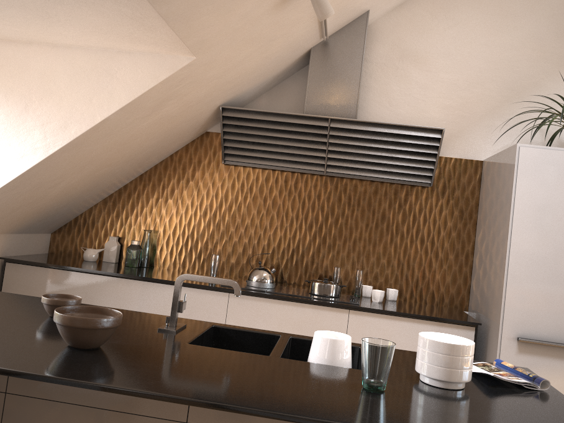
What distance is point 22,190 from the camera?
3188mm

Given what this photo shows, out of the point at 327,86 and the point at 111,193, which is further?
the point at 111,193

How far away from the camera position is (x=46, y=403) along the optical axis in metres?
1.79

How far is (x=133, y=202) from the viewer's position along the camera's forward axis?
421 cm

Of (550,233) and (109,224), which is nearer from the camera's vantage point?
(550,233)

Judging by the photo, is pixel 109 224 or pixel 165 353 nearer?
pixel 165 353

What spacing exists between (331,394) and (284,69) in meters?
2.78

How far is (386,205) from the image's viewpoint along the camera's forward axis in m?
4.00

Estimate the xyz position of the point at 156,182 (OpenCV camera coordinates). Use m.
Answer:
(-0.96, -0.22, 4.20)

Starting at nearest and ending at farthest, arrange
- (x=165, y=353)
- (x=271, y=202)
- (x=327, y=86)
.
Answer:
(x=165, y=353), (x=327, y=86), (x=271, y=202)

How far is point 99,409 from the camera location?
1768 mm

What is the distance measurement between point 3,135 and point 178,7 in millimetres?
1343

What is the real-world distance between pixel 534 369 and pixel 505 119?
1760 millimetres

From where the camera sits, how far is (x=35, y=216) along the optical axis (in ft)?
12.2

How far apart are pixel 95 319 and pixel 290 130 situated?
2391 mm

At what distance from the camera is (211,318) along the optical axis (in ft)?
11.5

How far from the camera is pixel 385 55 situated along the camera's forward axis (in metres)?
4.04

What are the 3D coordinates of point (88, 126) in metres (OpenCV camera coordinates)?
(-1.04, -0.46, 2.95)

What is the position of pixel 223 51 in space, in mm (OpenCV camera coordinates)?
(-322, -889, 3017)

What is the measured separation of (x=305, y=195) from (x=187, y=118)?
1025 mm

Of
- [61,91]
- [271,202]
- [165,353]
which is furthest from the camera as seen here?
[271,202]

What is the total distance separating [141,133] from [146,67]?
60cm

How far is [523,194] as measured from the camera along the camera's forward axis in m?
3.15
